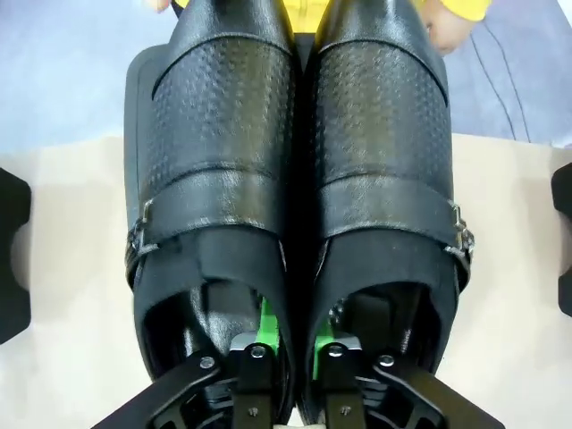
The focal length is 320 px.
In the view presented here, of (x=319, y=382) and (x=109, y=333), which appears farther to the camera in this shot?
(x=109, y=333)

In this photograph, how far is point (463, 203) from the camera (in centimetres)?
28.1

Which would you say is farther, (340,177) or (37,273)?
(37,273)

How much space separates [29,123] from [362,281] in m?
1.841

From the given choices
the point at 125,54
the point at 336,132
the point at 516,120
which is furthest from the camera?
the point at 125,54

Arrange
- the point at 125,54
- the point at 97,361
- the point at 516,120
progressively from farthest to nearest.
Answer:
1. the point at 125,54
2. the point at 516,120
3. the point at 97,361

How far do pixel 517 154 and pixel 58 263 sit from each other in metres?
0.510

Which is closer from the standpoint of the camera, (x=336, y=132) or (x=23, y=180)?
(x=336, y=132)

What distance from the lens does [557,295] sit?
0.877 ft

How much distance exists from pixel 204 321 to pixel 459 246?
4.07 inches

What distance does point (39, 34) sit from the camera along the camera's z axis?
4.298ft

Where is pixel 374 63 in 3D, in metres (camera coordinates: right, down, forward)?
(0.035, -0.062, 0.115)

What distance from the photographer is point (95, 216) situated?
0.953 feet

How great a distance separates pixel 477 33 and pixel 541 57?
1.335 feet

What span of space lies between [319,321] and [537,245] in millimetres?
314

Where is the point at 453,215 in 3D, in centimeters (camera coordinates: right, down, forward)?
(6.0, -0.2, 10.5)

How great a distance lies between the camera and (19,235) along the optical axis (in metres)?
0.288

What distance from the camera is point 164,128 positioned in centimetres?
11.7

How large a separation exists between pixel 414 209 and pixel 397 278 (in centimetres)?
2.3

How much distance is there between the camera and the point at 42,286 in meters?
0.283

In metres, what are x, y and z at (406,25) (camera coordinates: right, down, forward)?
(0.054, -0.089, 0.122)

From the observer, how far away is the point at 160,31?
1.243 meters

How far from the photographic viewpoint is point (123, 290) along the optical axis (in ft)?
0.924
